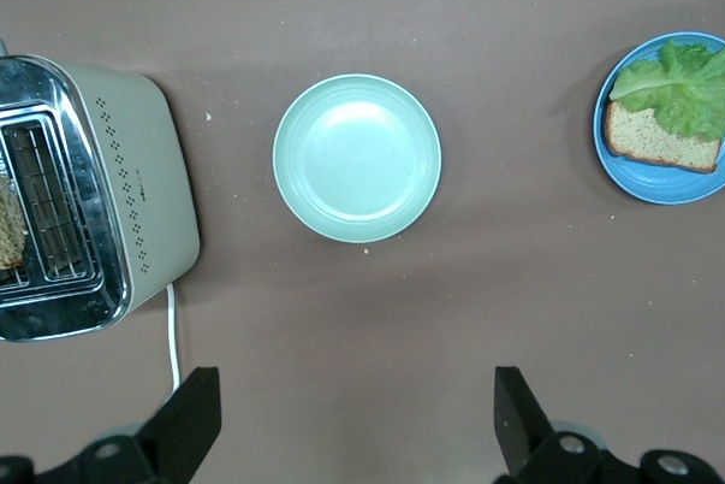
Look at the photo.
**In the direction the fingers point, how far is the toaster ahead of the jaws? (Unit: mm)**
238 mm

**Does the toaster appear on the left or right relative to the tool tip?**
left

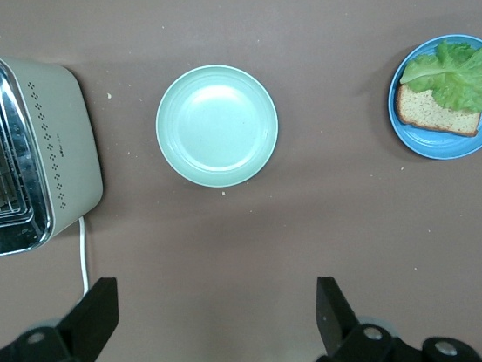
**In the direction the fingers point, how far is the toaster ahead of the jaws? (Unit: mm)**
237 mm

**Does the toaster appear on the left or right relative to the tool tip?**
left

